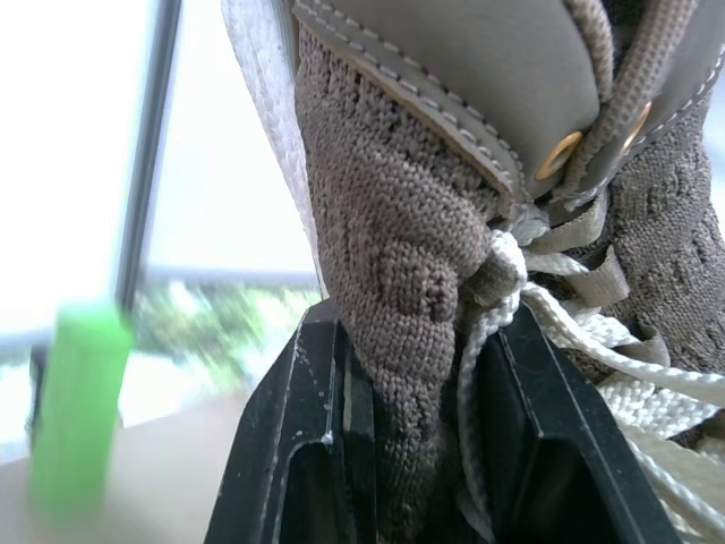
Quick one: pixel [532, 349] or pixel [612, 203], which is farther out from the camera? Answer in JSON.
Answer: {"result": "pixel [612, 203]"}
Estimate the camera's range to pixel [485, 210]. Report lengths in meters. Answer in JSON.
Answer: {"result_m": 0.061}
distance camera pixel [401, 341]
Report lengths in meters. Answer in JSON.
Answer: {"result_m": 0.062}
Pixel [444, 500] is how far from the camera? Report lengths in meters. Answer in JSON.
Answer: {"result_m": 0.069}
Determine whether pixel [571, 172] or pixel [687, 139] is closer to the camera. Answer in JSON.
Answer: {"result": "pixel [571, 172]"}
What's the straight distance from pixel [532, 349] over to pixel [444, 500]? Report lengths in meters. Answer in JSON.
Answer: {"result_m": 0.027}
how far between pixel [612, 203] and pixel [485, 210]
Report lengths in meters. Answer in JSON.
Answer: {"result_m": 0.046}
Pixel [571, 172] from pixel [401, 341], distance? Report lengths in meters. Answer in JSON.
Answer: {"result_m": 0.035}
